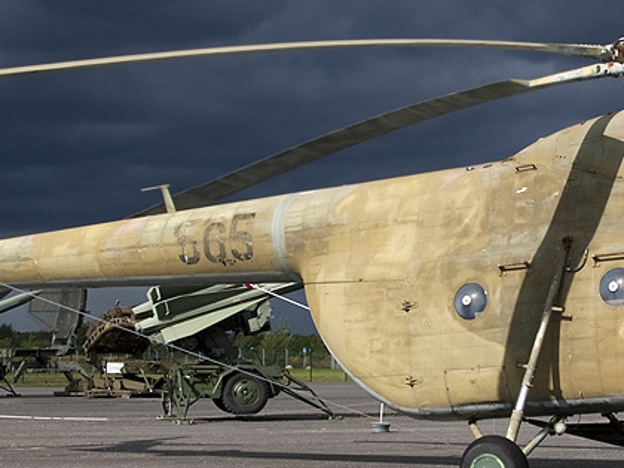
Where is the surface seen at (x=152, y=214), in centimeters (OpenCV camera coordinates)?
(-194, -23, 1435)

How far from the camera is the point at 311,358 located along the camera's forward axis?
67.5 metres

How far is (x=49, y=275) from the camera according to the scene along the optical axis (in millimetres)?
15194

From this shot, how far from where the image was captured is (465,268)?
11235 mm

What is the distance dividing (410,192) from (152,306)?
17.8 m

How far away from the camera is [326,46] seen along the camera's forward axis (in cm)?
937

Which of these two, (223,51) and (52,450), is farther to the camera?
(52,450)

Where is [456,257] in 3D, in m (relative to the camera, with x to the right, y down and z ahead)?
(1.44, 0.24, 11.33)

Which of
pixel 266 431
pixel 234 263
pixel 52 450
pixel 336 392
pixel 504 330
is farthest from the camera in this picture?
pixel 336 392

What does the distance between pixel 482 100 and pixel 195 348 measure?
61.5 ft

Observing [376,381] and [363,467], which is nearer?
[376,381]

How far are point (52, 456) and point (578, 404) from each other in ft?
26.6

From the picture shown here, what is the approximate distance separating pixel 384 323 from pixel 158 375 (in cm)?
2461

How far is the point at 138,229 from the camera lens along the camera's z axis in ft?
46.7

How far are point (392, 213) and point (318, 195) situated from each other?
112 cm

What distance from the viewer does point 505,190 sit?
11229 millimetres

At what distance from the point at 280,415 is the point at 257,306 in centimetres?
284

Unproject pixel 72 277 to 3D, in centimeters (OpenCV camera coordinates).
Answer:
(-304, 55, 1497)

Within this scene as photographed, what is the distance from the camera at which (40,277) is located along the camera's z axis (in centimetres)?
1532

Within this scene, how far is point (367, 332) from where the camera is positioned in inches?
464

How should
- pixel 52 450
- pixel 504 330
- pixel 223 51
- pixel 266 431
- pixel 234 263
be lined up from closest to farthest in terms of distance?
1. pixel 223 51
2. pixel 504 330
3. pixel 234 263
4. pixel 52 450
5. pixel 266 431

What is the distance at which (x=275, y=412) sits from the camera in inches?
1145

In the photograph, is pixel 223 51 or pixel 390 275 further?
pixel 390 275
